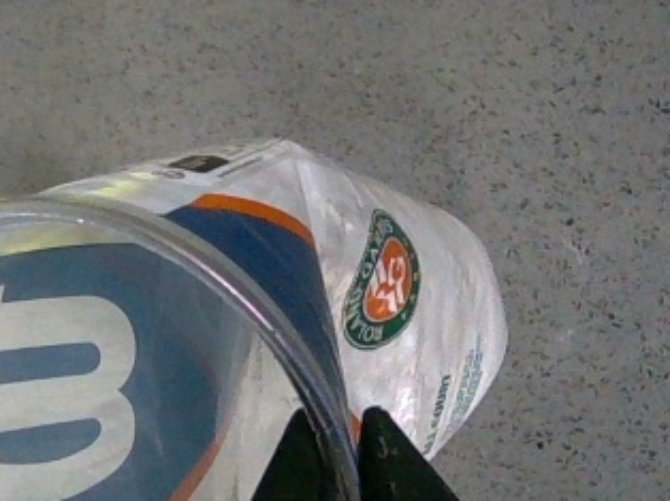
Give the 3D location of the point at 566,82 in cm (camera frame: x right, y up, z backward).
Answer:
(8.4, 6.1, -32.0)

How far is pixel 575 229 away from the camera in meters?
0.318

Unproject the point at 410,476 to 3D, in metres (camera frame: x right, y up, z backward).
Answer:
(0.007, -0.023, -0.085)

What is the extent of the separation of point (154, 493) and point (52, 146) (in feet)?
1.144

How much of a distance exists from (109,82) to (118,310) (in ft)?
1.057

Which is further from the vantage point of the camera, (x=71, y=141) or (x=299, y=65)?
(x=71, y=141)

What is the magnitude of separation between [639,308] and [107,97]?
26.7 centimetres

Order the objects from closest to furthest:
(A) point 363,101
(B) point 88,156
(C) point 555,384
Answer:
(C) point 555,384
(A) point 363,101
(B) point 88,156

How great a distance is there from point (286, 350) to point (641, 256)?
245mm

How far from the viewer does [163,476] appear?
12.8 cm

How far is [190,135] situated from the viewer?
398 mm

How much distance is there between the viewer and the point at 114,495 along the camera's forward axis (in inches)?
4.92

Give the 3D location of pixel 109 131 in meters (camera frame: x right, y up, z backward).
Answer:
(-0.113, 0.060, -0.421)

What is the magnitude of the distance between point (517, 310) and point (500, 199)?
0.042 meters

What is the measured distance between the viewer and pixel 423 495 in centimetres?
8.3

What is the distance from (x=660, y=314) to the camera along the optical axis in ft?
0.998

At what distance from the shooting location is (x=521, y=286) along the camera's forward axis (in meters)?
0.325

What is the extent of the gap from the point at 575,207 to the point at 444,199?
0.162 feet

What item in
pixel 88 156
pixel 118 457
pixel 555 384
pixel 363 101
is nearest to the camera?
pixel 118 457

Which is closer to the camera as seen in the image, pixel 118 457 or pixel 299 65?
pixel 118 457

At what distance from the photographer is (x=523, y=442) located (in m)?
0.321

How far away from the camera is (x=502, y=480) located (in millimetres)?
324

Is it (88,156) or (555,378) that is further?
(88,156)
